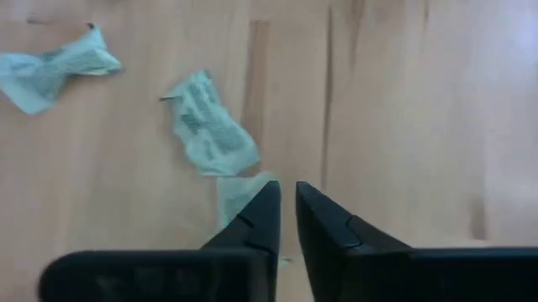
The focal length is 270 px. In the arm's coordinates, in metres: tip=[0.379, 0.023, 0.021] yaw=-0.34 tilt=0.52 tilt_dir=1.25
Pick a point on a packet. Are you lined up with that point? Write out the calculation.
Packet: pixel (238, 192)
Spot straight below the gripper: (288, 196)
Offset right in the picture ≈ -0.025 m
Offset up in the picture ≈ 0.003 m
Picture right, in the arm's axes = (cos(yaw), sin(yaw)) = (cos(-0.34), sin(-0.34)) = (0.943, -0.333)
Picture up, in the arm's axes = (-sin(yaw), cos(yaw)) = (0.333, 0.943)
Move = offset right * picture right + offset up * picture up = -0.025 * (0.943, -0.333) + 0.003 * (0.333, 0.943) = (-0.023, 0.011) m
New position = tip + move = (0.379, 0.023) + (-0.023, 0.011) = (0.356, 0.034) m
Length of the move = sqrt((-0.023)^2 + 0.011^2) = 0.025 m
Lined up (within 0.02 m)? 0.025 >= 0.02, so no
